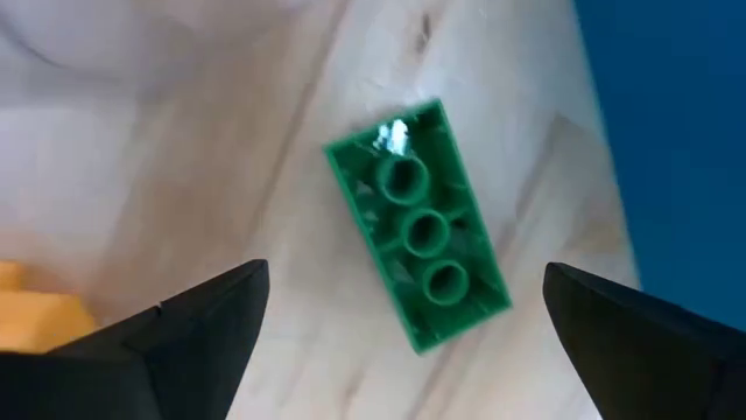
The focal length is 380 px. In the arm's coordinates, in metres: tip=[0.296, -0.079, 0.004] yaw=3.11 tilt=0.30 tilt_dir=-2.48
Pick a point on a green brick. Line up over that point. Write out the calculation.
Green brick: at (416, 257)
Where the gripper would land: (410, 277)
Error right in the image ≈ 0.001 m
Error up in the image ≈ 0.006 m
Image right, in the arm's axes = (cos(yaw), sin(yaw)) = (cos(3.11), sin(3.11)) = (-1.000, 0.032)
Image up, in the arm's axes = (-sin(yaw), cos(yaw)) = (-0.032, -1.000)
Move = error right × image right + error up × image up = 0.001 × (-1.000, 0.032) + 0.006 × (-0.032, -1.000) = (-0.001, -0.006) m
New position = tip + move = (0.296, -0.079) + (-0.001, -0.006) = (0.295, -0.085) m
Distance to move = √((-0.001)² + (-0.006)²) = 0.006 m
Lined up to begin with (within 0.02 m)? 0.006 < 0.02, so yes
